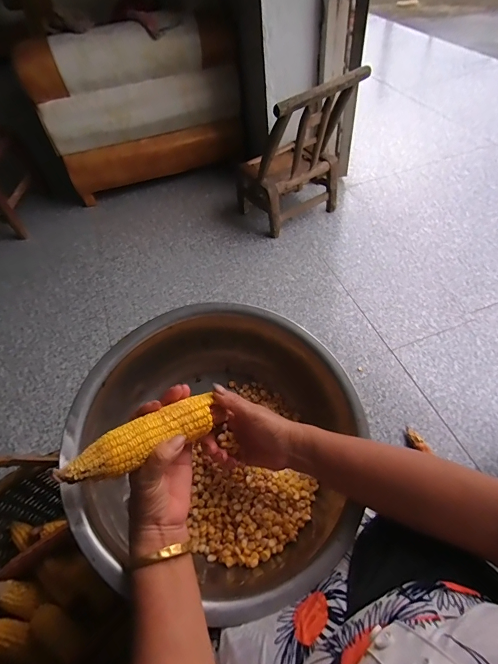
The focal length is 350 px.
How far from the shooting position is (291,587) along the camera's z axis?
353mm

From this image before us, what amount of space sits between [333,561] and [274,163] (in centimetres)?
124.5

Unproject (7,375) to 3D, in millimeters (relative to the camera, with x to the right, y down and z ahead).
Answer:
(-717, 129, 1049)

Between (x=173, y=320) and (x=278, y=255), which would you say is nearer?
(x=173, y=320)

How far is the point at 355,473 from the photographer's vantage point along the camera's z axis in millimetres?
368

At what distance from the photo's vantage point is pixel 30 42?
1090 mm

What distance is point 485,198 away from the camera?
132.2cm

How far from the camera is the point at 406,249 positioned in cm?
122.9

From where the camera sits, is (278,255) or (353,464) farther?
(278,255)

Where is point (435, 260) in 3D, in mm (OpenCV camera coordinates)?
(628, -240, 1189)

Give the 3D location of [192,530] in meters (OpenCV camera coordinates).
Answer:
(-0.071, 0.249, 0.443)

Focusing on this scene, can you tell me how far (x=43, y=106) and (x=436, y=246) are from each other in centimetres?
142.4

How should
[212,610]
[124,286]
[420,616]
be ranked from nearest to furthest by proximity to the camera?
1. [420,616]
2. [212,610]
3. [124,286]

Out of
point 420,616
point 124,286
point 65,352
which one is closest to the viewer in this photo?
point 420,616

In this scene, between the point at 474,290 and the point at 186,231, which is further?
the point at 186,231

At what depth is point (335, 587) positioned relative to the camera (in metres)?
0.336

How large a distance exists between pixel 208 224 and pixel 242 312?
102.8 centimetres

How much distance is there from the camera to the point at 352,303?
1.115 m

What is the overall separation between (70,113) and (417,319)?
134.1cm

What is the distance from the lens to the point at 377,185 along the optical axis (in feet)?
4.686

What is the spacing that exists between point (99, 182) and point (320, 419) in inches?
54.83

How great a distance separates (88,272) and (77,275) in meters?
0.036

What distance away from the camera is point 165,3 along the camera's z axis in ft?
4.933
